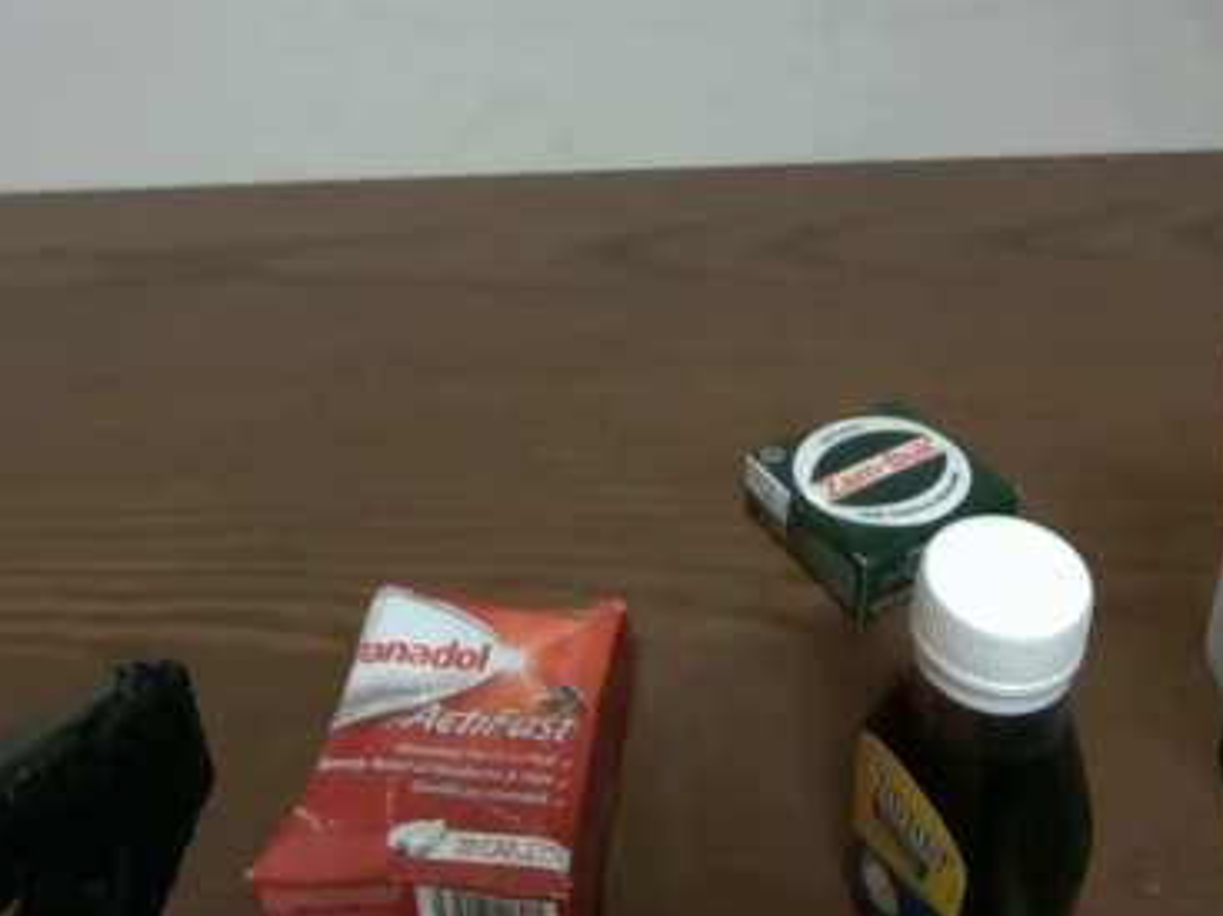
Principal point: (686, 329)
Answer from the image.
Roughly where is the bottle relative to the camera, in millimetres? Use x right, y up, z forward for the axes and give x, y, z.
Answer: 52, -91, 198
